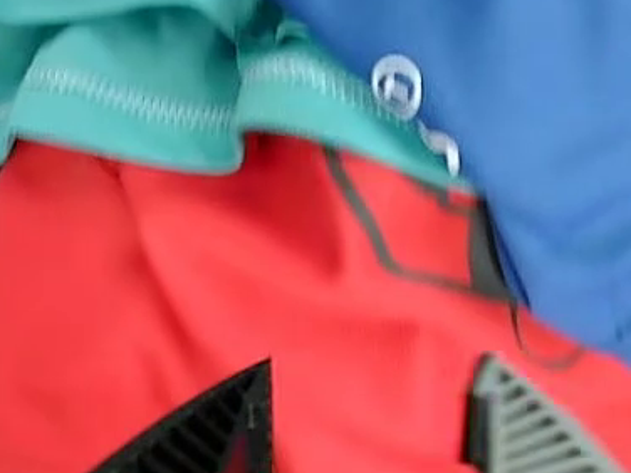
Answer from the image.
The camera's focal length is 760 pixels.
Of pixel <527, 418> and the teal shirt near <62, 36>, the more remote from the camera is the teal shirt near <62, 36>.
